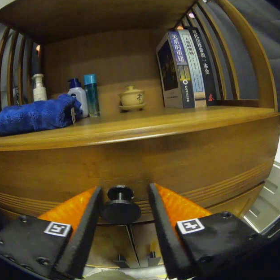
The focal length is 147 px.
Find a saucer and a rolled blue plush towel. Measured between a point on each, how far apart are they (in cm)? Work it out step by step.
Saucer: pixel (132, 107), depth ~ 42.3 cm
Rolled blue plush towel: pixel (35, 116), depth ~ 22.1 cm
Offset across the image ~ 18.4 cm
Depth offset = 42.3 - 22.1 = 20.2 cm
Total distance = sqrt(offset across the image**2 + depth offset**2) = sqrt(18.4**2 + 20.2**2) = 27.3 cm
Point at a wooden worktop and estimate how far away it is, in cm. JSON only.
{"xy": [147, 129], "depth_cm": 15.0}
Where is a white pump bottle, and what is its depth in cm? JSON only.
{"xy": [39, 88], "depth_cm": 39.9}
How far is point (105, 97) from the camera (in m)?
0.500
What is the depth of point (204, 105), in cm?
32.7
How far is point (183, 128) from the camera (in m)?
0.147
